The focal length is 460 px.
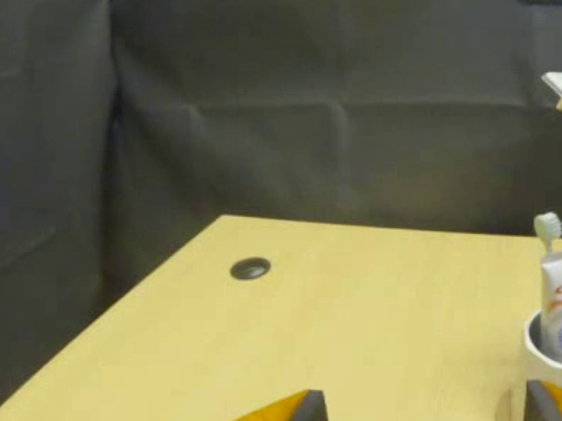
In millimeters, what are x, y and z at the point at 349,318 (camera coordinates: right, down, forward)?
(77, 146, 525)

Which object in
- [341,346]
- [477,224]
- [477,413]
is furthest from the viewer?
[477,224]

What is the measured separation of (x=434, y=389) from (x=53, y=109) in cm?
91.4

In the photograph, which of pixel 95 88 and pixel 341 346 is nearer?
pixel 341 346

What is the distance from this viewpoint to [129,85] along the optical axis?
0.956 meters

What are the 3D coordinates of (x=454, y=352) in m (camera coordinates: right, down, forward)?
(0.174, 0.172, 0.431)

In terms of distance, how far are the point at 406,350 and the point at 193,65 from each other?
710 mm

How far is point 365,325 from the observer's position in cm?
50.8

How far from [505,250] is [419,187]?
201 mm

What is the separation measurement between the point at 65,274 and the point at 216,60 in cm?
61.9

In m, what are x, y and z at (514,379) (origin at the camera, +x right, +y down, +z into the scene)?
(0.217, 0.193, 0.375)

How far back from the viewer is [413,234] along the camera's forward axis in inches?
27.31

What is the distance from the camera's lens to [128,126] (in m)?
1.005

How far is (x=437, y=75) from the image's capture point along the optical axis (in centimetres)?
65.1

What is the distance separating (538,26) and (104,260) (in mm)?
1058

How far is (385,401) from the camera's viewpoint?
0.386m

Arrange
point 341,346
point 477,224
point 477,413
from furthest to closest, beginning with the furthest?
point 477,224 > point 341,346 > point 477,413

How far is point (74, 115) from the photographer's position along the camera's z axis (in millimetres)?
929

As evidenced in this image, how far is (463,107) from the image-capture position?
0.652 metres

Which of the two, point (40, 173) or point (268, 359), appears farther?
point (40, 173)

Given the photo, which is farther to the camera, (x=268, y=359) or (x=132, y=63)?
(x=132, y=63)

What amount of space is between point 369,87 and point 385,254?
1.019 ft

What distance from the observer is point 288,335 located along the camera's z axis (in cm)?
51.3
